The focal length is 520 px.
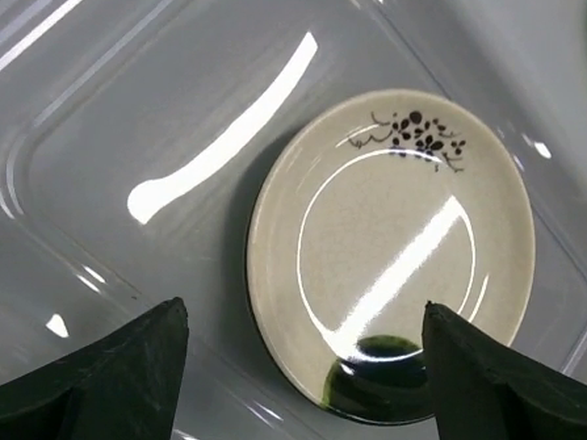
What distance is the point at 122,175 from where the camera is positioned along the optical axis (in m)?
0.209

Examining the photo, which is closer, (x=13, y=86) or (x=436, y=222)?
(x=13, y=86)

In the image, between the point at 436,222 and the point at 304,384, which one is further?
the point at 436,222

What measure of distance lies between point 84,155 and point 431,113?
146 millimetres

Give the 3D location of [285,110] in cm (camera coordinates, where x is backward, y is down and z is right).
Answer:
(-23.4, -4.8, -0.3)

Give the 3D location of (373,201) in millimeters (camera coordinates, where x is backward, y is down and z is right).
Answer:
(-235, -8, 37)

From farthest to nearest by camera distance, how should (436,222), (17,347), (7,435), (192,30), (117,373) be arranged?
(436,222), (192,30), (17,347), (117,373), (7,435)

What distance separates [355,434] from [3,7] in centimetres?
23.1

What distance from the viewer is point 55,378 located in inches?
3.56

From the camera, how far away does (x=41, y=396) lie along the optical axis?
0.082 meters

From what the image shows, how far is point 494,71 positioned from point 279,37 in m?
0.125

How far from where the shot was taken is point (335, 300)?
0.229 m

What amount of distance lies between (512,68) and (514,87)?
0.010 m

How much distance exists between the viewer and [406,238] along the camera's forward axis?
0.792 ft

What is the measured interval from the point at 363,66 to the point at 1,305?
184mm

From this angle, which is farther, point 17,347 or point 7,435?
point 17,347

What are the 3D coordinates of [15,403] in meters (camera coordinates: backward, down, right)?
(-0.078, 0.027, -0.041)

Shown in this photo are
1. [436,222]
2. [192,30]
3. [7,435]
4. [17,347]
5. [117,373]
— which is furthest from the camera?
[436,222]

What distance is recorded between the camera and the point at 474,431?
0.095 metres

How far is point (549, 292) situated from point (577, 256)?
0.031 m

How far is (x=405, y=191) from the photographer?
0.241 m

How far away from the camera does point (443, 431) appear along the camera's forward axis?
0.120 m

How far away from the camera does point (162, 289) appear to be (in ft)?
0.702
